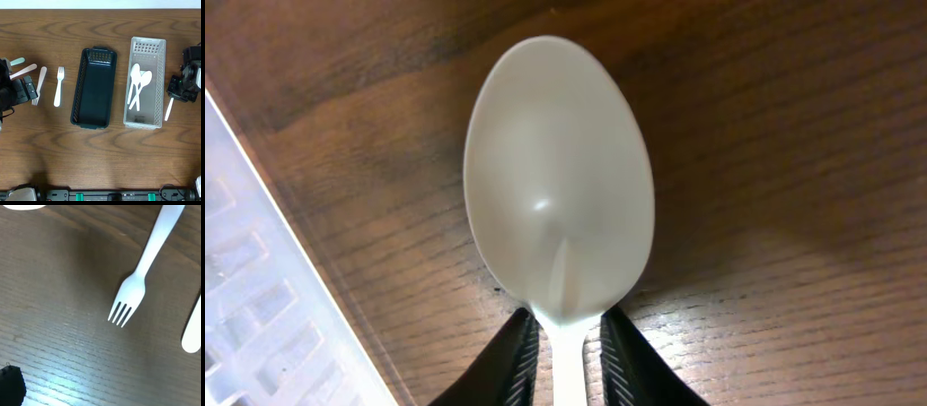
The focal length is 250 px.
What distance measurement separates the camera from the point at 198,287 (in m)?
0.263

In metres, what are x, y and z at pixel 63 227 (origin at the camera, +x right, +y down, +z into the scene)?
(-0.038, -0.080, 0.259)

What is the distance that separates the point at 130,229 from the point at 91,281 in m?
0.068

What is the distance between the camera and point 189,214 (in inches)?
10.29

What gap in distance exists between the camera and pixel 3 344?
25.9 cm

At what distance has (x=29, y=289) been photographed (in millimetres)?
259

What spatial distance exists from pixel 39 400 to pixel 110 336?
0.093 meters

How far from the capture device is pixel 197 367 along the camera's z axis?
26.5 cm

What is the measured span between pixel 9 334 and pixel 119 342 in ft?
0.356

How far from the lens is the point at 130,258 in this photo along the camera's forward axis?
0.855 ft

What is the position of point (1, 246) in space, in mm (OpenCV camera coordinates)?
(-97, -58, 258)

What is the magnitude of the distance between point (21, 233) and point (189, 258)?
177 millimetres

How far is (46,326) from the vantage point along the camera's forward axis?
0.260 meters

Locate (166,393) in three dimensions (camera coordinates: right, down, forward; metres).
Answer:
(0.071, 0.094, 0.264)

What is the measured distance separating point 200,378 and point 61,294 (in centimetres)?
17.5

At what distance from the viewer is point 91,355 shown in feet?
0.858

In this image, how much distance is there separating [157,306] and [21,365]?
0.148 m

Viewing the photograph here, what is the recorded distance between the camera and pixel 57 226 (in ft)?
0.848
